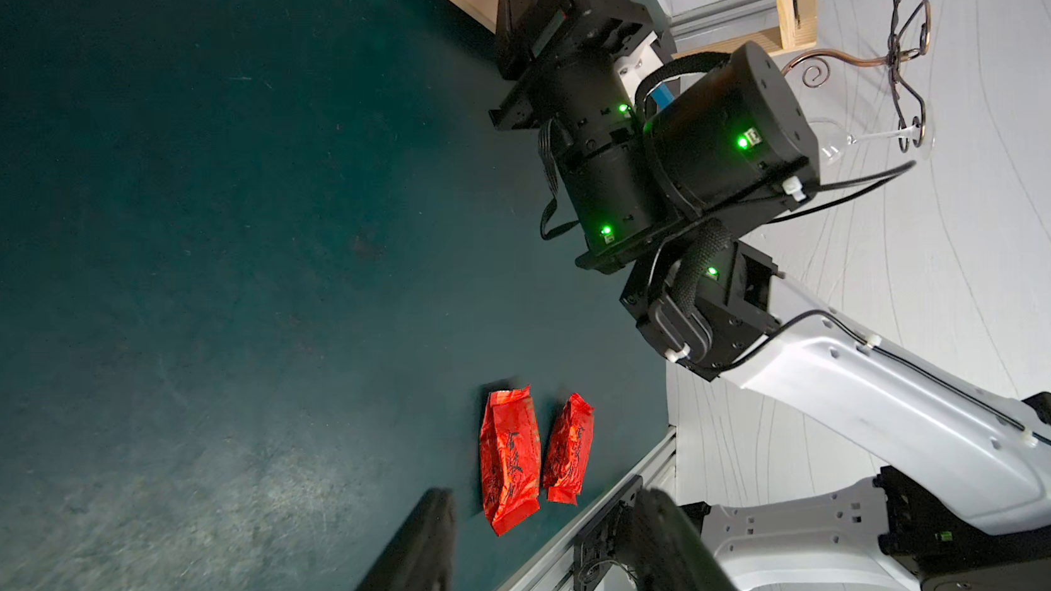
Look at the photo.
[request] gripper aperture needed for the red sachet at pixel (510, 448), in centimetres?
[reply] 5.1cm
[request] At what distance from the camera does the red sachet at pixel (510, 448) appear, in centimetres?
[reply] 33.4cm
